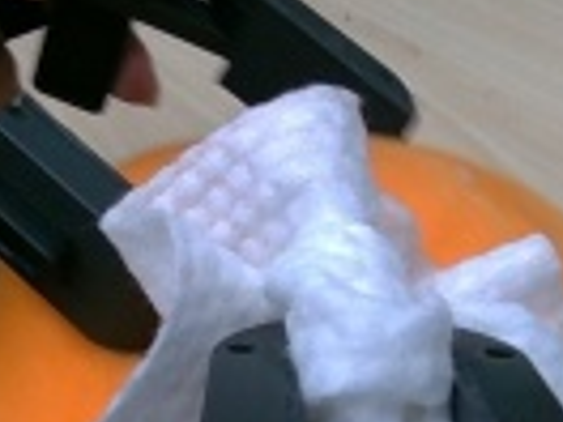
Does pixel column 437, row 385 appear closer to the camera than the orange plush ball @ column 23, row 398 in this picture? yes
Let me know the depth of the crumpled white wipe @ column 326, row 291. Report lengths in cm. 9.4 cm
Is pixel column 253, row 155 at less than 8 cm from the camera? no
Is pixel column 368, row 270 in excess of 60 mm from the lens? yes
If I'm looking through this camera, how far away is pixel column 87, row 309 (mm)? 124 mm
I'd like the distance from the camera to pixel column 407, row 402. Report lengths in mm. 88 mm
